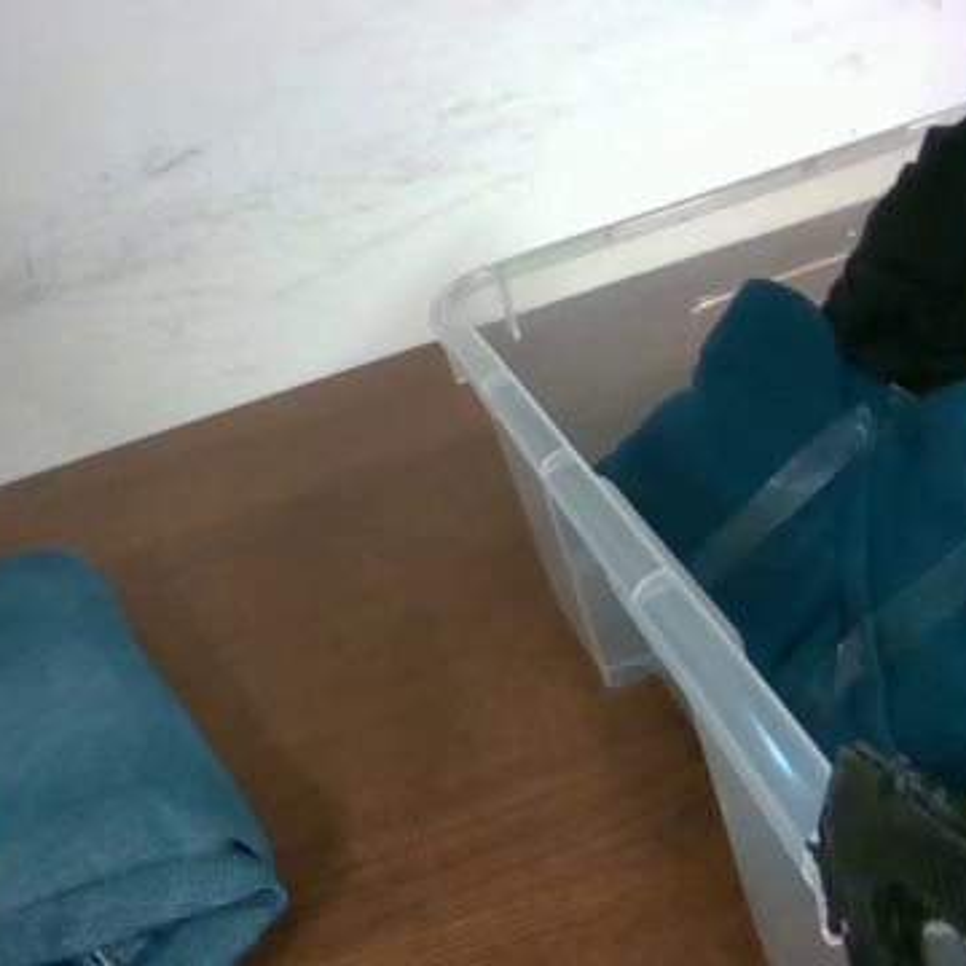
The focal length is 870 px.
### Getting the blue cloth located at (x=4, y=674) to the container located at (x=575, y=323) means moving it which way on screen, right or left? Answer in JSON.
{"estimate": "right"}

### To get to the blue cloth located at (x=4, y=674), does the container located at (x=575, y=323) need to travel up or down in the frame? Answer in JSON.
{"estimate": "down"}

